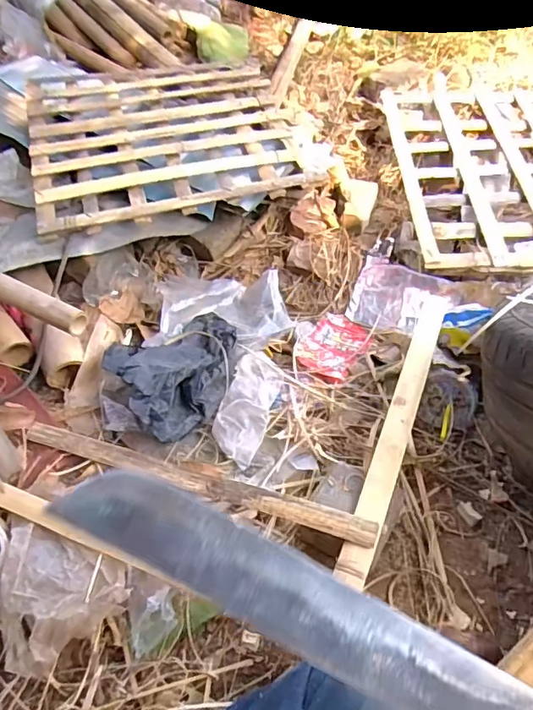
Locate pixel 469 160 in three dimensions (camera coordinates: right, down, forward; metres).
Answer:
(0.435, -0.417, 1.107)

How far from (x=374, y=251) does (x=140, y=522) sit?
2.912 feet

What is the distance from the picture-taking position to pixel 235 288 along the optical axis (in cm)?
102.6

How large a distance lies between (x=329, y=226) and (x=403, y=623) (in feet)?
3.04

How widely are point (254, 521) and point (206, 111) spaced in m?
0.93

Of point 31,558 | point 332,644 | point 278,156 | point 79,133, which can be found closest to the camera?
point 332,644

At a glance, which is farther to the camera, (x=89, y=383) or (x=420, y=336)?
(x=89, y=383)

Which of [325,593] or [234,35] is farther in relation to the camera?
[234,35]

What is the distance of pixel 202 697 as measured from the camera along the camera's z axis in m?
0.56

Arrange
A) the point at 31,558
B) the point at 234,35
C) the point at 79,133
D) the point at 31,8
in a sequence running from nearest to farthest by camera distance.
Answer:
the point at 31,558, the point at 79,133, the point at 234,35, the point at 31,8

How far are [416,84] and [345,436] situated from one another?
1.00 m

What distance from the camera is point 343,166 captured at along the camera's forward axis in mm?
1161

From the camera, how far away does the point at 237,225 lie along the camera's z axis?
109.7cm

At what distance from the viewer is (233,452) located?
2.408ft

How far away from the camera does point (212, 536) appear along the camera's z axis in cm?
26.6

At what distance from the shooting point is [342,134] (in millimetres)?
1247

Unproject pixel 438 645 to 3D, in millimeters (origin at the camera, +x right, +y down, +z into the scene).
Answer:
(79, 133, 236)

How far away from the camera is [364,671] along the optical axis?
0.23m

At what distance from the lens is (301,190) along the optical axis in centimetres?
109.4

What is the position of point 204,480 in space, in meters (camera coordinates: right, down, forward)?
(-0.081, 0.164, 0.677)

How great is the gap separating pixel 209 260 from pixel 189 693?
763 mm

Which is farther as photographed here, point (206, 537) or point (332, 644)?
point (206, 537)

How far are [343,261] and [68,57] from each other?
118.3cm
